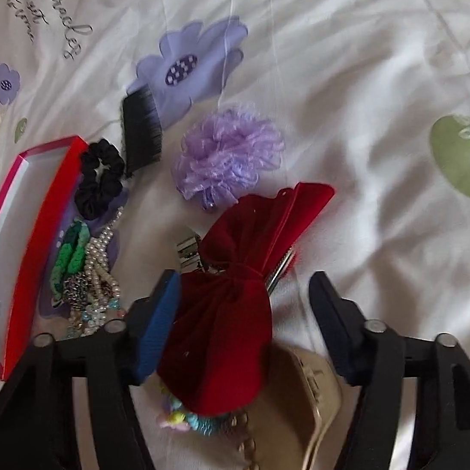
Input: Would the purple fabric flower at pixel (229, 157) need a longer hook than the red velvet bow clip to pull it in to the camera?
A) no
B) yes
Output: B
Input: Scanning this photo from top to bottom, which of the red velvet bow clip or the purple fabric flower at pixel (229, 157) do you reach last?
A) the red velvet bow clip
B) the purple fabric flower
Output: A
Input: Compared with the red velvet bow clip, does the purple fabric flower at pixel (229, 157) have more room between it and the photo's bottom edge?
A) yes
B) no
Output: A
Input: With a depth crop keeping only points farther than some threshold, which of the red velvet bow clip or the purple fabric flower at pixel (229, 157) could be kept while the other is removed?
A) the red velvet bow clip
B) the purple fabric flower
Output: B
